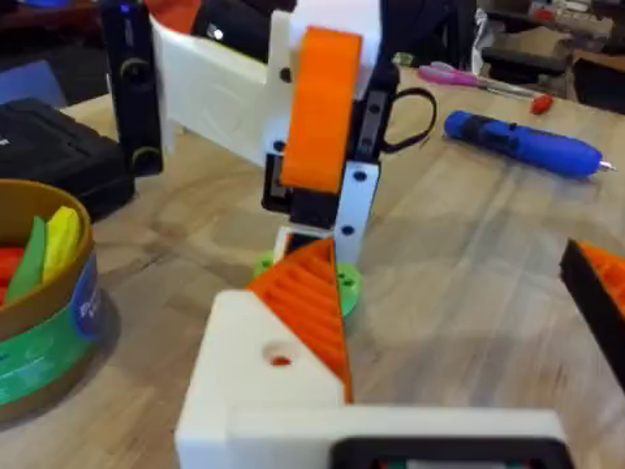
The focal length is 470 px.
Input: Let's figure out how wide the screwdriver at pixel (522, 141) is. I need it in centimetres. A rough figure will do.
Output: 5cm
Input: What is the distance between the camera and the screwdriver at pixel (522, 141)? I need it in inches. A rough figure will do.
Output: 24in
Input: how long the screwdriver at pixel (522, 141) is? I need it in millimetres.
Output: 226mm
